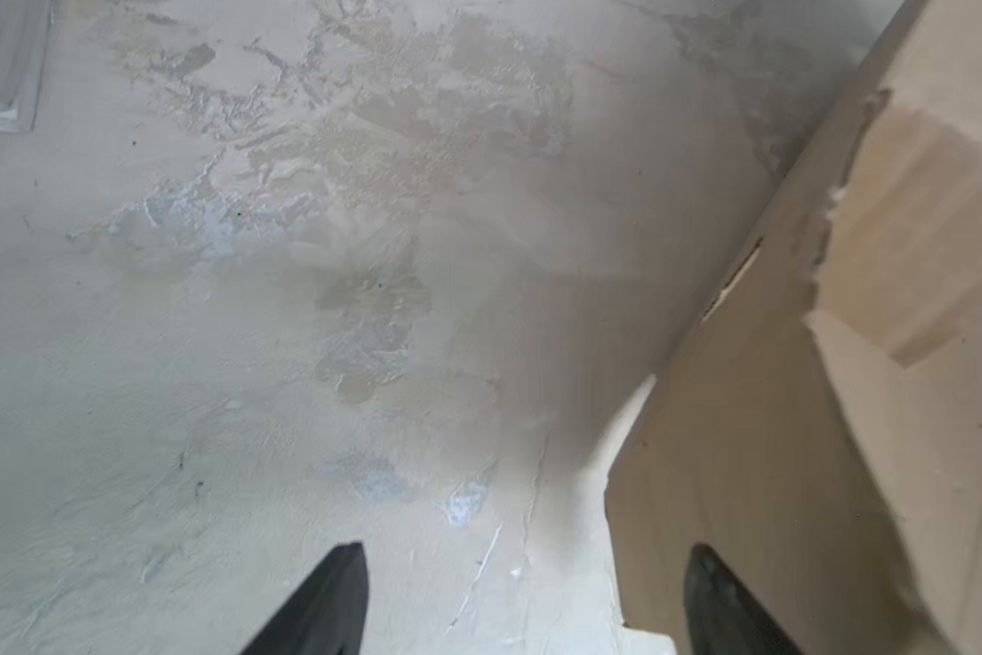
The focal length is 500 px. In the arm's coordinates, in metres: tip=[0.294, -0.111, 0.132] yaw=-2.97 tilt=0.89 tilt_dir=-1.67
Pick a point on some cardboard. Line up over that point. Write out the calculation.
Cardboard: pixel (943, 221)
Spot straight below the gripper: (421, 538)
Error right in the image ≈ 0.091 m
Error up in the image ≈ 0.067 m
Image right, in the arm's axes = (cos(yaw), sin(yaw)) = (cos(-2.97), sin(-2.97)) = (-0.985, -0.171)
Image up, in the arm's axes = (-sin(yaw), cos(yaw)) = (0.171, -0.985)
Move = error right · image right + error up · image up = 0.091 · (-0.985, -0.171) + 0.067 · (0.171, -0.985) = (-0.078, -0.082) m
New position = tip + move = (0.294, -0.111) + (-0.078, -0.082) = (0.216, -0.193) m
Distance to move = √((-0.078)² + (-0.082)²) = 0.113 m
Already lined up (within 0.02 m)? 0.113 ≥ 0.02, so no
